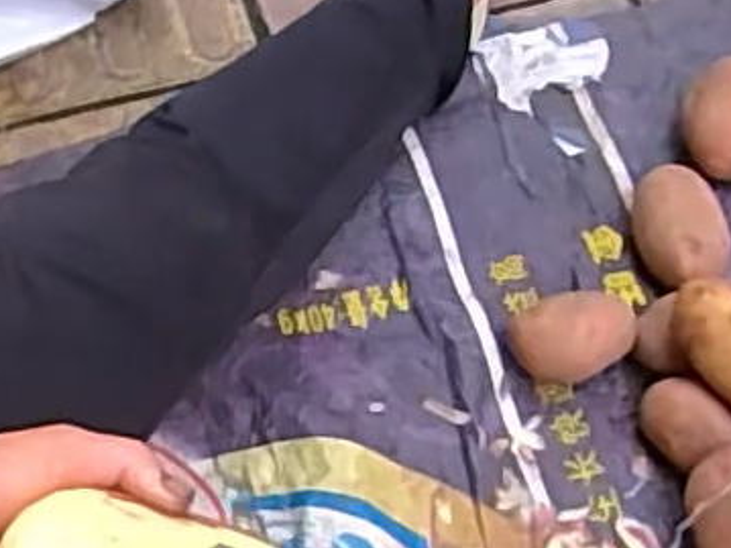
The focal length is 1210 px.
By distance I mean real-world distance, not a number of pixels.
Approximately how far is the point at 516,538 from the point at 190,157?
0.336 meters

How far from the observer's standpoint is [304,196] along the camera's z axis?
0.753m

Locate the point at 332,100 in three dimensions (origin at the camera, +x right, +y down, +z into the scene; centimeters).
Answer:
(-2.1, -11.3, 78.2)

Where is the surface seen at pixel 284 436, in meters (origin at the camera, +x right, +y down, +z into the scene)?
(-0.055, 0.107, 0.807)

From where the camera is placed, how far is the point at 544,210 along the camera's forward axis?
2.978 feet

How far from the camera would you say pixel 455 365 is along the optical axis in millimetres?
846

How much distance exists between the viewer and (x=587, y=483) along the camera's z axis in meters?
0.826

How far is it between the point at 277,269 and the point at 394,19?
0.209 meters

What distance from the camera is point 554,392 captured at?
850mm

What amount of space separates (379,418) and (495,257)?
154mm

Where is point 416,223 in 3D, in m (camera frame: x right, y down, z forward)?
(0.036, -0.038, 0.890)

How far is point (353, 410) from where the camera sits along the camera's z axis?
0.822 m

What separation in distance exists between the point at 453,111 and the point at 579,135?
0.315 ft

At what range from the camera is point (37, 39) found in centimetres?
92.2

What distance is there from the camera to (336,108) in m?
0.781

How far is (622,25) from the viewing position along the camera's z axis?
0.986 metres
